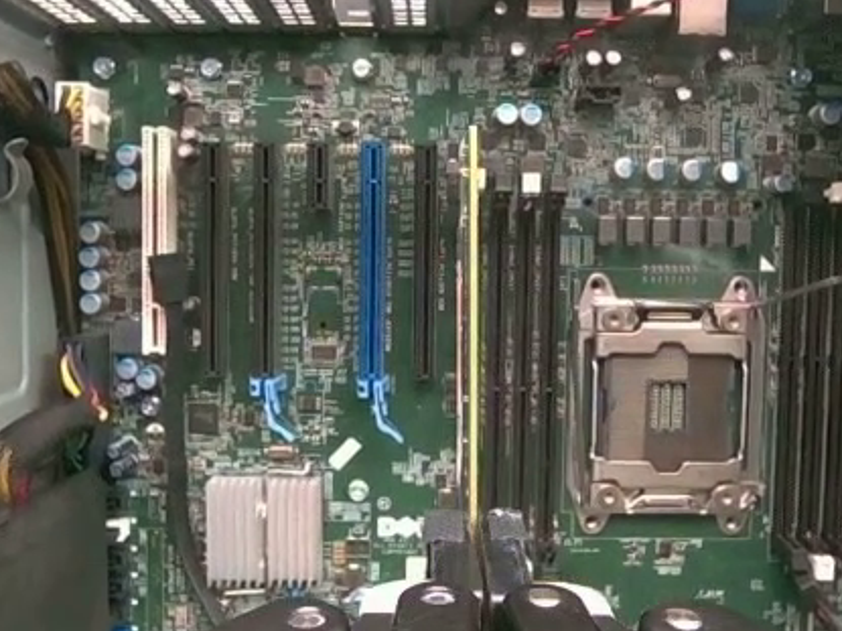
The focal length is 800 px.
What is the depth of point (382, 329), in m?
0.312
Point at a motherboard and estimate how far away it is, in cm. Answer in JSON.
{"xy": [500, 274], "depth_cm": 31.1}
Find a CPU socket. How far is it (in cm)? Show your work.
Pixel: (666, 372)
Endpoints: (666, 301), (666, 514)
Size in the image = 514 - 301 = 213 px
Physical size ≈ 8.4 cm
Distance from the camera = focal length · physical size / size in the image = 800 · 8.4 / 213 = 31.5 cm
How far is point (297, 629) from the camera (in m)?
0.097
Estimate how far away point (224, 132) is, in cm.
31.1
